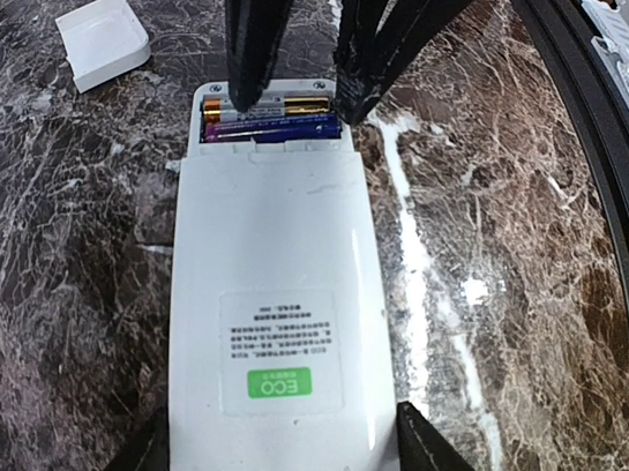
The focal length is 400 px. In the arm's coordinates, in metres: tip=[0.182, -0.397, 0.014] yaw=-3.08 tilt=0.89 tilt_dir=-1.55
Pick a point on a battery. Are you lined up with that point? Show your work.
Battery: pixel (218, 110)
Where the gripper would land, going straight down: (286, 426)
Gap right in the picture ≈ -0.020 m
Gap up in the picture ≈ 0.094 m
Picture right, in the arm's axes = (cos(yaw), sin(yaw)) = (cos(-3.08), sin(-3.08)) = (-0.998, -0.062)
Picture up, in the arm's axes = (-sin(yaw), cos(yaw)) = (0.062, -0.998)
Move = gap right · picture right + gap up · picture up = -0.020 · (-0.998, -0.062) + 0.094 · (0.062, -0.998) = (0.026, -0.093) m
Target = tip + move = (0.182, -0.397) + (0.026, -0.093) = (0.208, -0.490) m
Length of the move = √(0.026² + (-0.093)²) = 0.097 m
Lined up (within 0.02 m)? 0.097 ≥ 0.02, so no
